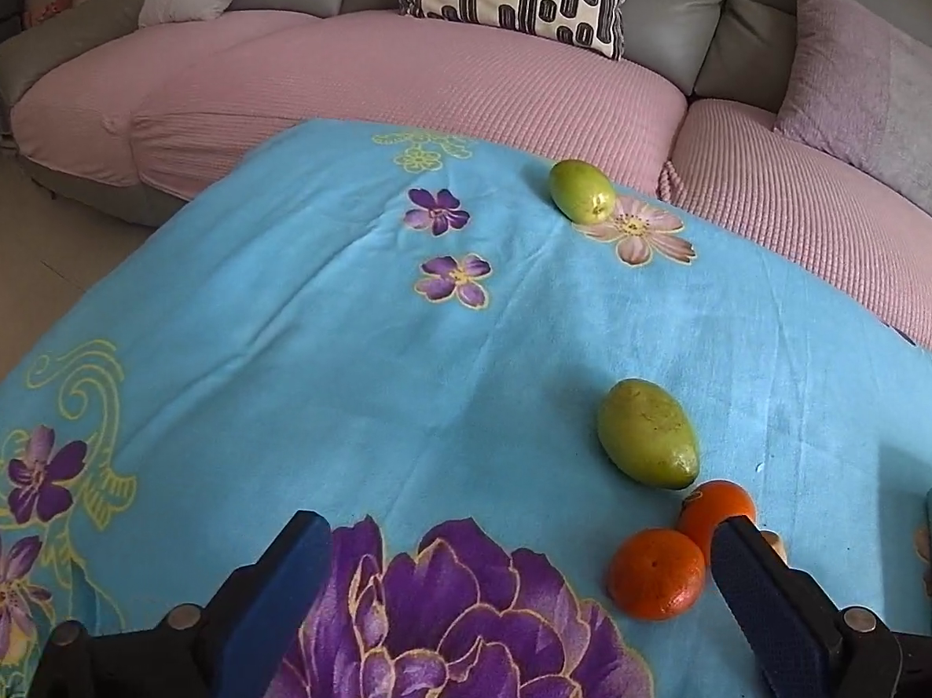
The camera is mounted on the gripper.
To keep the orange at pixel (655, 577) in view, which half of the photo should you cover, the right or left?
Left

Imagine arms parked at each side of the frame. Which arm, right or left, would need to stretch more to reach the green fruit at pixel (647, 435)?
Left

